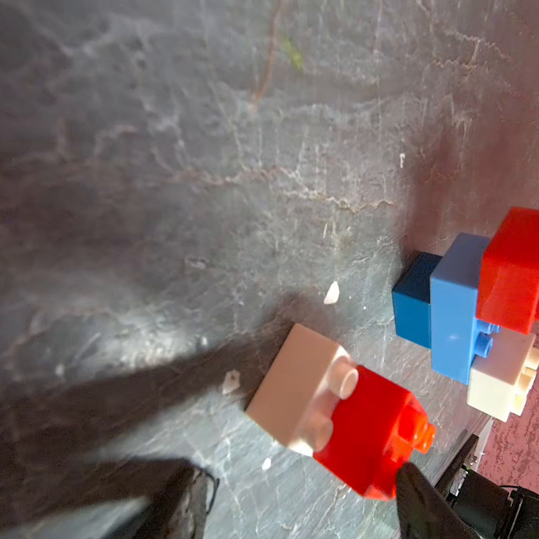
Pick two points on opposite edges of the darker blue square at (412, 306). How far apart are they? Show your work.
Actual size ≈ 4.4 cm
Edges: (408, 340), (420, 253)
Size in pixels = √((420 - 408)² + (340 - 253)²) = 88 px
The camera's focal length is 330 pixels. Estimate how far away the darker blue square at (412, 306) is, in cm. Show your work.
Distance = focal length · actual size / size in pixels = 330 · 4.4 / 88 = 16.5 cm
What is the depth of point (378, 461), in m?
0.096
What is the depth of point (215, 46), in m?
0.067
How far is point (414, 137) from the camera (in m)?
0.137
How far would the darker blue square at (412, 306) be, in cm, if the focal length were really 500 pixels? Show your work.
Distance = focal length · actual size / size in pixels = 500 · 4.4 / 88 = 25.0 cm
